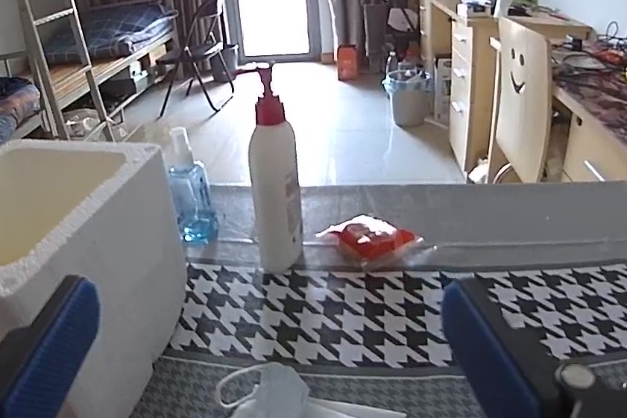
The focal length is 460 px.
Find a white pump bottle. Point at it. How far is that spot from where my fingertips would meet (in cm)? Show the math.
Where the fingertips would meet: pixel (273, 280), depth ≈ 12.9 cm
White pump bottle: pixel (274, 177), depth ≈ 40.0 cm
Forward = object depth - fingertip depth = 40.0 - 12.9 = 27.1 cm
Right of the fingertips ≈ 0.4 cm
Down from the fingertips ≈ -1.7 cm
Straight-line distance = √(forward² + right² + down²) = √(27.1² + 0.4² + (-1.7)²) = 27.2 cm
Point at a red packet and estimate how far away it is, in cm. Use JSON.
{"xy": [370, 236], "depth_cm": 43.8}
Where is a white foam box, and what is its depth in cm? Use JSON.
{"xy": [45, 266], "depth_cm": 21.8}
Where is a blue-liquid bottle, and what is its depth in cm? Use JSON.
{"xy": [191, 192], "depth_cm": 47.9}
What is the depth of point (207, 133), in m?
2.763
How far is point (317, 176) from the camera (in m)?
2.197
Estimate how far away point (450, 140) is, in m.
2.242
